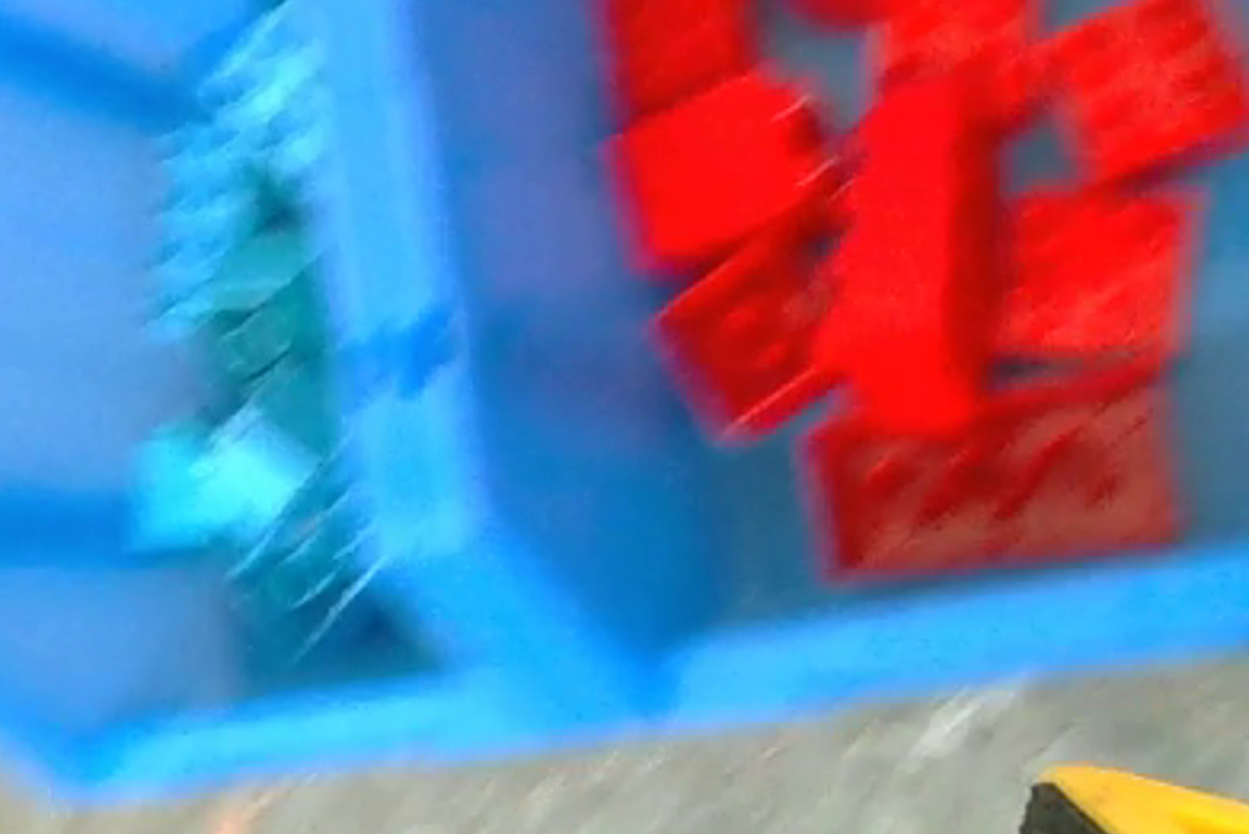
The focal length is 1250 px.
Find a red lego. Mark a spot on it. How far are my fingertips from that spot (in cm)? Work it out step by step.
Where the fingertips would meet: pixel (488, 823), depth ≈ 9.3 cm
Red lego: pixel (1154, 78), depth ≈ 23.5 cm
Forward = object depth - fingertip depth = 23.5 - 9.3 = 14.2 cm
Right of the fingertips ≈ 12.7 cm
Down from the fingertips ≈ -8.8 cm
Straight-line distance = sqrt(forward^2 + right^2 + down^2) = sqrt(14.2^2 + 12.7^2 + (-8.8)^2) = 21.0 cm
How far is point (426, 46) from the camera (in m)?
0.221
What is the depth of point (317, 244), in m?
0.325
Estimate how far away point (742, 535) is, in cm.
27.9
